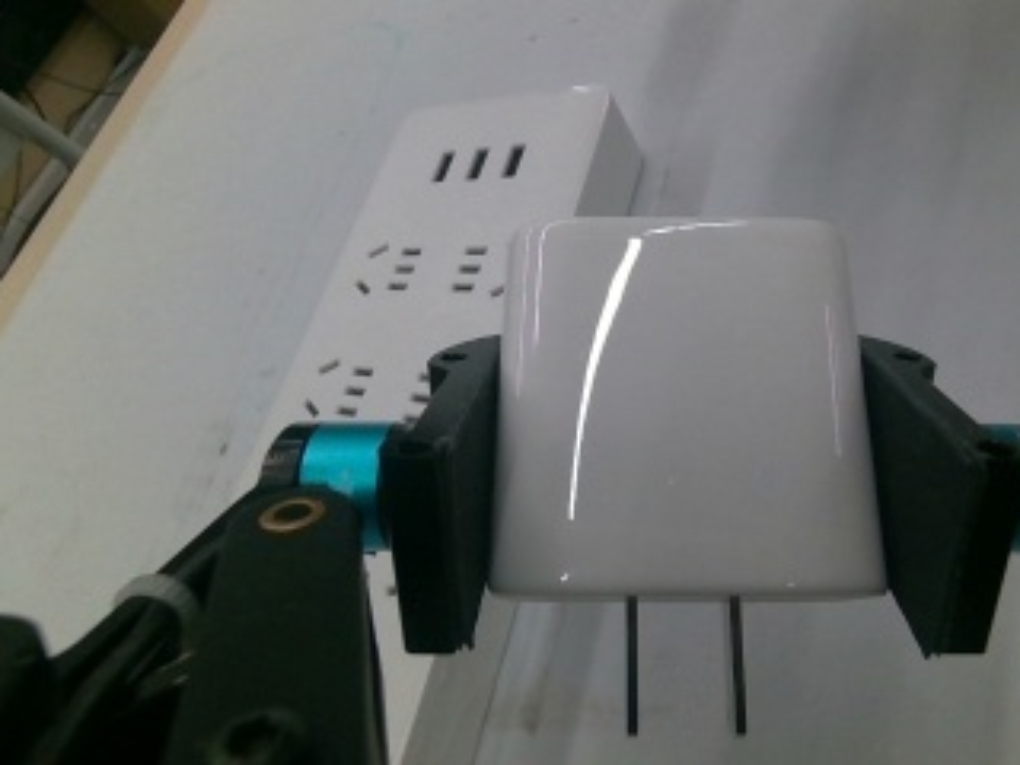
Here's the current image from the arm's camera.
1. Is the strip a place that the white charger plug reaches by moving closer to the camera or farther from the camera?
farther
2. In the image, going from the white charger plug to the strip, is the direction up or down?
up
3. For horizontal centring in the photo, must the white charger plug travel left or right?
left
4. Moving the strip horizontally to reach the white charger plug: right or left?
right
5. Is the white charger plug wider than what fits between fingers that open to 2 centimetres? (yes/no)
Yes
